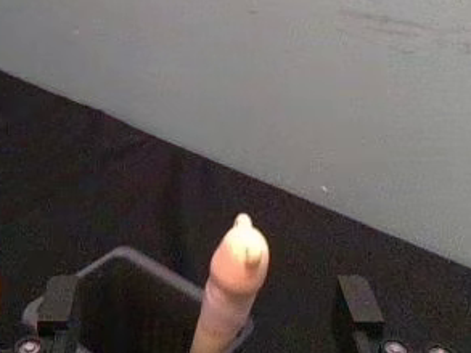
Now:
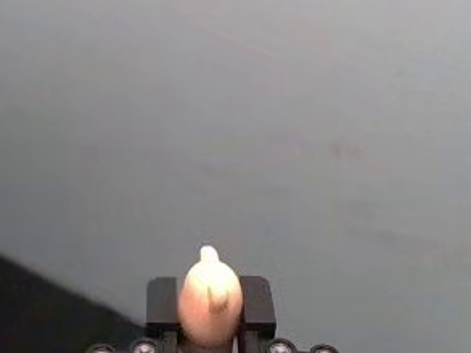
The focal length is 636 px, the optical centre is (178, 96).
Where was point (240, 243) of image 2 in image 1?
[231, 34]
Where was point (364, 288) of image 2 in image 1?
[353, 73]
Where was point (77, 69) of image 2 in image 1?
out of view
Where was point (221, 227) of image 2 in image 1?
[212, 18]
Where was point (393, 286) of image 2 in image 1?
[383, 69]
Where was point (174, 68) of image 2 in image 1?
out of view
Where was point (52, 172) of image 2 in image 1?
out of view
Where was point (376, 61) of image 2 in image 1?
out of view
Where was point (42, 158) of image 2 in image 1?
out of view
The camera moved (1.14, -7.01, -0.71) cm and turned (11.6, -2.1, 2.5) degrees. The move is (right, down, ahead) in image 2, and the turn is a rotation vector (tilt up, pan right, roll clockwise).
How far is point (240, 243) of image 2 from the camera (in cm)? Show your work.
Match in image 1: (231, 34)
Lens distortion: small
With the camera's turn undone = (231, 34) rotated by (-11.6, 2.1, -2.5) degrees = (255, 160)
Shift in y = 160 − 243 = -83 px
Pixels from centre = 160 − 96 = 64 px
Depth = (focal length × move down − pixels from centre × move ahead) / shift = (636 × (-7.01) − 64 × (-0.71)) / (-83) = (-4458.36 − (-45.44)) / (-83) = -4412.92 / (-83) = 53.2 cm
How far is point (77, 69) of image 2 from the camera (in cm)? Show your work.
Match in image 1: out of view, so can't triangulate
Depth ≈ 62.4 cm
